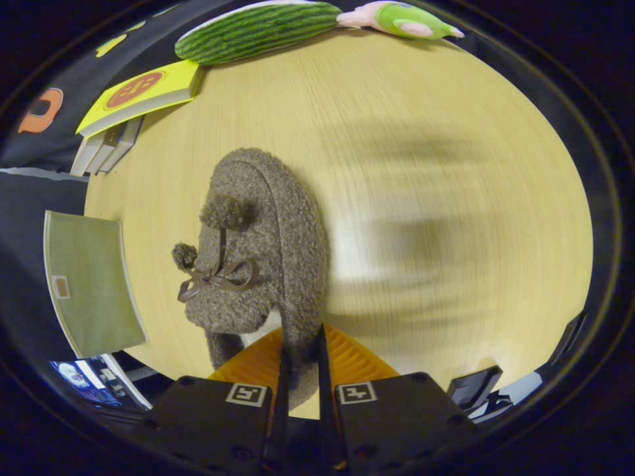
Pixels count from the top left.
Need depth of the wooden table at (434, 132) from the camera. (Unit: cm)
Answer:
15.1
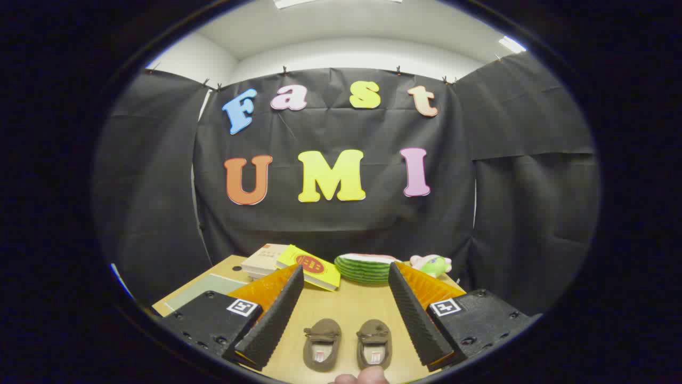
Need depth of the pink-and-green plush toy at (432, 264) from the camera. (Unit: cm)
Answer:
60.0
